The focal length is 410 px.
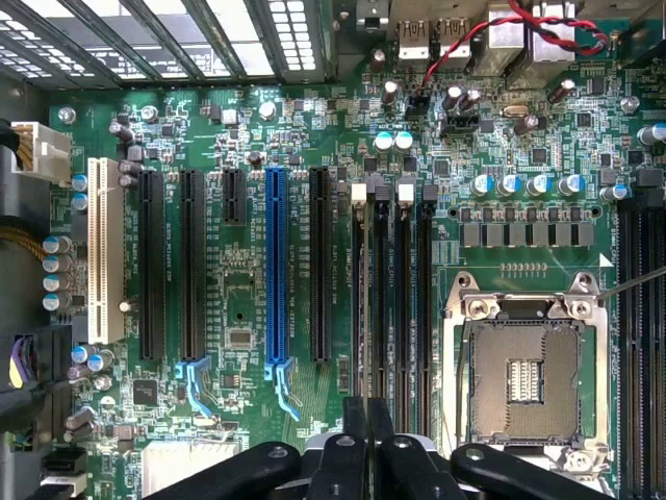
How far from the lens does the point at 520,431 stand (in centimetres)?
19.2

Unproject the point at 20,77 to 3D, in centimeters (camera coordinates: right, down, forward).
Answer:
(-14.5, -8.3, 18.9)

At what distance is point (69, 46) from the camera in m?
0.163

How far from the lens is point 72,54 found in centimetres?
17.0

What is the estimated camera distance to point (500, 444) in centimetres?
19.2

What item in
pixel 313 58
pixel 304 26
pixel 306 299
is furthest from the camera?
pixel 306 299

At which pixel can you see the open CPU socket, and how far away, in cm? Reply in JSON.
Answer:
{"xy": [526, 380], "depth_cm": 19.2}

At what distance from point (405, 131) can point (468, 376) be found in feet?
0.395

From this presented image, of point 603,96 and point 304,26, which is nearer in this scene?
point 304,26

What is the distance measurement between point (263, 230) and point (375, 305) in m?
0.065

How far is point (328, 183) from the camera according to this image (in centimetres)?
19.2

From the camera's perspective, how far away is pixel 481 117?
0.639 ft

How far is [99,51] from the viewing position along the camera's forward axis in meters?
0.169

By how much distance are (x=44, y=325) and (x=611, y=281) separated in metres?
0.276

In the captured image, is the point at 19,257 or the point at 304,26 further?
the point at 19,257

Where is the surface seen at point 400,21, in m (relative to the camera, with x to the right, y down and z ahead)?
(0.030, -0.102, 0.177)

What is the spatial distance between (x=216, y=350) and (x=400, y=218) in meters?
0.109

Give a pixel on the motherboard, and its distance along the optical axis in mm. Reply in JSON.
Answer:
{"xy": [249, 156], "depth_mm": 198}

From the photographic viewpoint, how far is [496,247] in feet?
0.635
